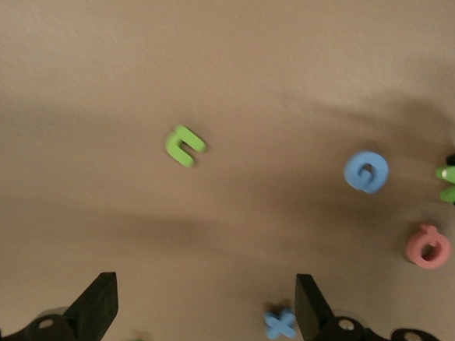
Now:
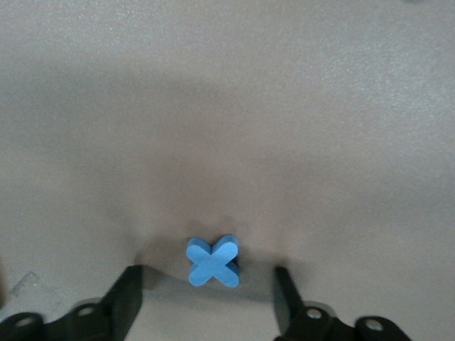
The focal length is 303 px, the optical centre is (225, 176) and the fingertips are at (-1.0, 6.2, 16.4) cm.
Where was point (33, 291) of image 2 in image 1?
out of view
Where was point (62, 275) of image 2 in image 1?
out of view
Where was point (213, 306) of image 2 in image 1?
out of view
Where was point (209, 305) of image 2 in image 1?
out of view
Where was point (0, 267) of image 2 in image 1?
out of view
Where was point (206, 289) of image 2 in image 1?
out of view
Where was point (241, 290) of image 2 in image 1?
[297, 337]
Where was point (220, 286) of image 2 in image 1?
[285, 338]
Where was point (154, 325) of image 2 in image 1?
out of view
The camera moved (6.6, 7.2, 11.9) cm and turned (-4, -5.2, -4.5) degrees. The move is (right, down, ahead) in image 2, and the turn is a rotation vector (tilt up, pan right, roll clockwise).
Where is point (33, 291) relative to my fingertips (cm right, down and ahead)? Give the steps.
Match in image 1: out of view, so can't triangulate
Depth by eye ≈ 15.8 cm
Right of the camera = (x - centre x) × depth / focal length = (33 - 225) × 15.8 / 303 = -10.0 cm
Down from the camera = (y - centre y) × depth / focal length = (291 - 176) × 15.8 / 303 = 6.0 cm
From the fingertips = (right, down, depth) - fingertips = (-10.0, 6.0, 15.8) - (-1.0, 6.2, 16.4) = (-9.0, -0.2, -0.6) cm
Would closing now pinch that exact spot? no
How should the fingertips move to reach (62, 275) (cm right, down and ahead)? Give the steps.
Match in image 1: out of view, so can't triangulate
Depth by eye ≈ 15.5 cm
Right of the camera = (x - centre x) × depth / focal length = (62 - 225) × 15.5 / 303 = -8.3 cm
Down from the camera = (y - centre y) × depth / focal length = (275 - 176) × 15.5 / 303 = 5.1 cm
From the fingertips = (right, down, depth) - fingertips = (-8.3, 5.1, 15.5) - (-1.0, 6.2, 16.4) = (-7.3, -1.1, -0.9) cm
Would closing now pinch that exact spot? no
